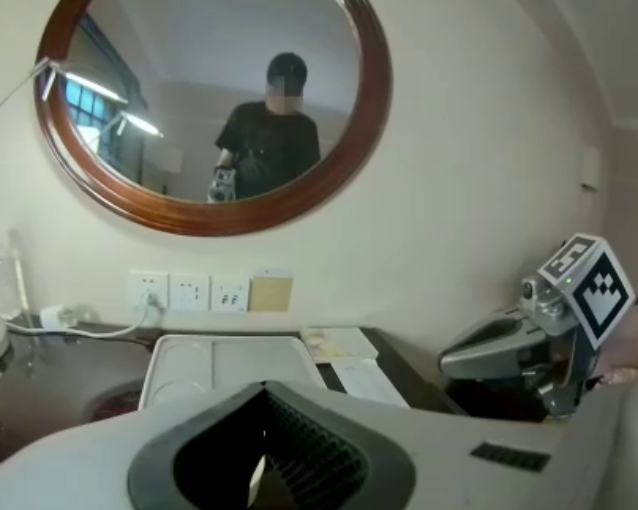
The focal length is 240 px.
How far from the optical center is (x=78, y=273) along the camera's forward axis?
0.365 meters

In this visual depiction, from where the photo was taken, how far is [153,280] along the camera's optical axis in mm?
441

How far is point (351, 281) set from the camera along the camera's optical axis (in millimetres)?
654

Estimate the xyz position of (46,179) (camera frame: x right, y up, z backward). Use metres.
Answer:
(-0.559, 0.173, -0.286)

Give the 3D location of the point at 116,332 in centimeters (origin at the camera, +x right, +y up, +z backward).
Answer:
(-43.4, -17.3, -38.5)

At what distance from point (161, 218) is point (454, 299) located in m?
0.971

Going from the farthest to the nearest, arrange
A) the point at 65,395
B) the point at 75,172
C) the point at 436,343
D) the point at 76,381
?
the point at 436,343
the point at 75,172
the point at 76,381
the point at 65,395

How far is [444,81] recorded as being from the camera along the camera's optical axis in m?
0.597

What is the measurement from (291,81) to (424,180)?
43.5cm

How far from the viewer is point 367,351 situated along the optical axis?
57.8 centimetres

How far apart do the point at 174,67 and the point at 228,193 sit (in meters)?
0.286

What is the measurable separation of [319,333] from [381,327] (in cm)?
24.7

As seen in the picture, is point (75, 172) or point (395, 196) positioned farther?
point (395, 196)

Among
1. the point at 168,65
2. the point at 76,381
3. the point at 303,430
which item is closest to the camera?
the point at 303,430

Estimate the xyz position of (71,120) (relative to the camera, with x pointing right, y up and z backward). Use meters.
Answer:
(-0.468, 0.281, -0.275)

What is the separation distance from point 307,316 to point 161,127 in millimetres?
566

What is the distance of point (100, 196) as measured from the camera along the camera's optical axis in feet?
1.095

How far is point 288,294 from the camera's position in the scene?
591mm

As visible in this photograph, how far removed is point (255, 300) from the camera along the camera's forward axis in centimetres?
55.9

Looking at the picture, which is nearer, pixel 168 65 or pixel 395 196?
pixel 168 65

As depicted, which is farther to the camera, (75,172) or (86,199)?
(86,199)

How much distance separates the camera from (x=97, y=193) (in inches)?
12.97

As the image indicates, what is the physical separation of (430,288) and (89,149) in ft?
3.281
